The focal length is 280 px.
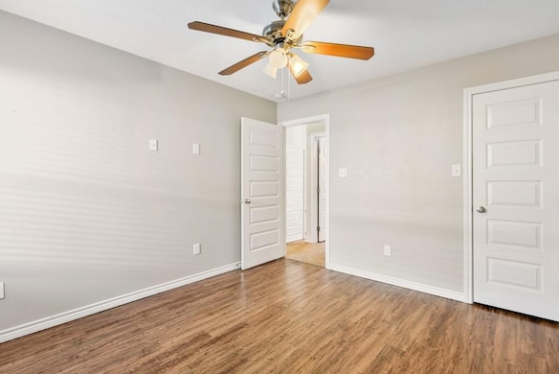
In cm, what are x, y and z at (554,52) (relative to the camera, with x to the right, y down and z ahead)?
(227, -111, 222)

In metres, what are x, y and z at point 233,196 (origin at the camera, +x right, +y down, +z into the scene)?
(-0.61, 0.12, 3.72)

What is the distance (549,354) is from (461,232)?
1090 millimetres

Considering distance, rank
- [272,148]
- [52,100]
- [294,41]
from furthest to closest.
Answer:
[272,148], [52,100], [294,41]

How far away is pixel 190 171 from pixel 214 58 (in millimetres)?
1247

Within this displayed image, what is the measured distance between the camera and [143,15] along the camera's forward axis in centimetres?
212

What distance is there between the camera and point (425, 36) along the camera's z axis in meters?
2.30

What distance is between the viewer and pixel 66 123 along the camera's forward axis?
2.38m

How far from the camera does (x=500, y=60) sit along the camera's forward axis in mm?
2453

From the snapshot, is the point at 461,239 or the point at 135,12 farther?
the point at 461,239

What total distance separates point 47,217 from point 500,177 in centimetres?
385

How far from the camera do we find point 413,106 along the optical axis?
9.80 feet

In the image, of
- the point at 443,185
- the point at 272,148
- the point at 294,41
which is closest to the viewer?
the point at 294,41

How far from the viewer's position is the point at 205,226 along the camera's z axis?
340 cm

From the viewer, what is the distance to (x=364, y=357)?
6.10 ft

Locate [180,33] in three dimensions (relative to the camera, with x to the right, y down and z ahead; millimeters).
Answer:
(-817, -1273, 2342)

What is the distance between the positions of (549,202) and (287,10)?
2.57 m

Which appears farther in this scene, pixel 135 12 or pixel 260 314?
pixel 260 314

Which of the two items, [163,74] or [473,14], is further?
[163,74]

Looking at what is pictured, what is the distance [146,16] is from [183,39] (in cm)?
36

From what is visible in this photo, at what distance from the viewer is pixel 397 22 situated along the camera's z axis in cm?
210

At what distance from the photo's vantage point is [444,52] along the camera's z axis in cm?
256

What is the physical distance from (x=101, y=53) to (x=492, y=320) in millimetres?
4125
